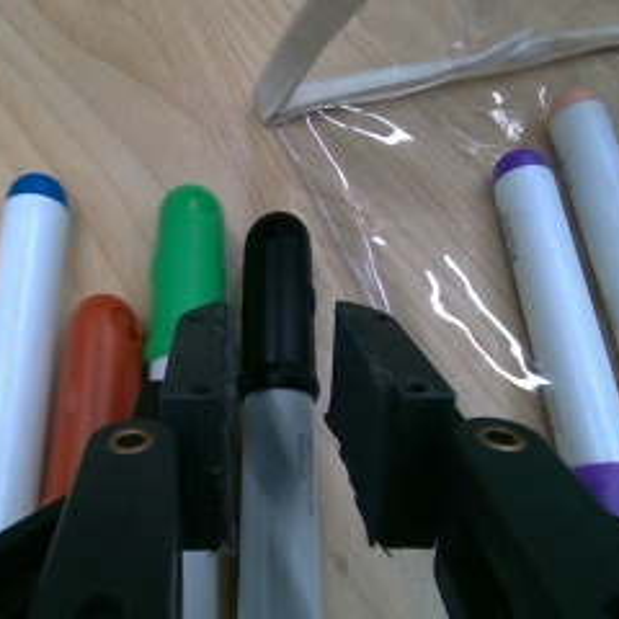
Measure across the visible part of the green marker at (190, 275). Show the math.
Actual size ≈ 1.6 cm
Opposite edges: (153, 273), (225, 278)
Size in the image = sqrt((225 - 153)^2 + (278 - 273)^2) = 72 px
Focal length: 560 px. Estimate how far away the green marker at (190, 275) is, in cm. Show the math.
Distance from the camera = focal length * actual size / size in the image = 560 * 1.6 / 72 = 12.4 cm
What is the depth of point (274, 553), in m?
0.099
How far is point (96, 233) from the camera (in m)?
0.142
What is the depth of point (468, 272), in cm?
15.0
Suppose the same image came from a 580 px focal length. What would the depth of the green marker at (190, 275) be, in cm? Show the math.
Distance from the camera = focal length * actual size / size in the image = 580 * 1.6 / 72 = 12.9 cm
